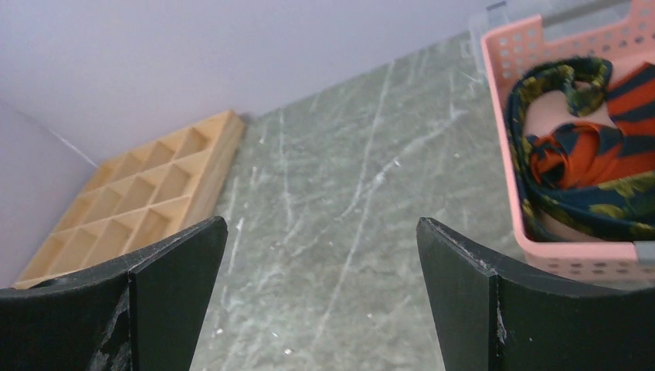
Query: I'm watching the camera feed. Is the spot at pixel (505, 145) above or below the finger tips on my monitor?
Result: above
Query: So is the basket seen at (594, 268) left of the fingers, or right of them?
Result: right
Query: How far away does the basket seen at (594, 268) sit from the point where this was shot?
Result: roughly 25.1 cm
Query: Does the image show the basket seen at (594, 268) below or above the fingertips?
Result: below
